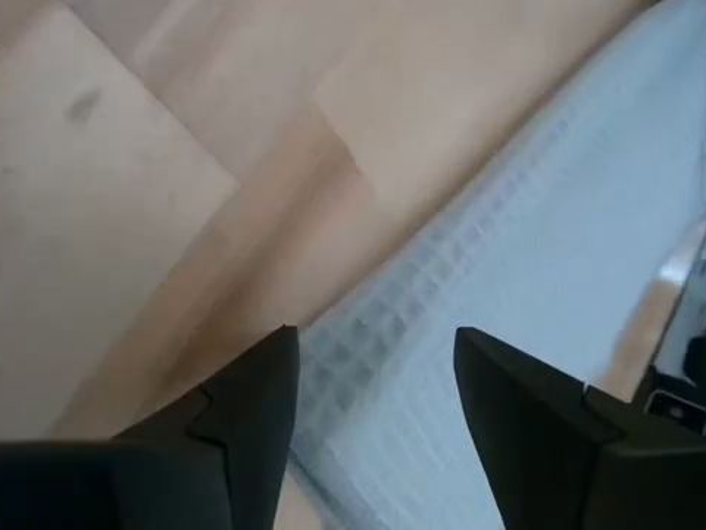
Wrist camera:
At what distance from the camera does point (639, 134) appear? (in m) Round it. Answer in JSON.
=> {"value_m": 0.26}
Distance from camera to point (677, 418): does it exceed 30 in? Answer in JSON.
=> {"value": false}
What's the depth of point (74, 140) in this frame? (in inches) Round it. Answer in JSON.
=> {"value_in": 3}
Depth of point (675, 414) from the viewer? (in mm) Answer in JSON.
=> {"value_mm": 393}
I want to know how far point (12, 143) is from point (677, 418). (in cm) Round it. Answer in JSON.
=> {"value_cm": 47}
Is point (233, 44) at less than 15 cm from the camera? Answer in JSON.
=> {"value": true}
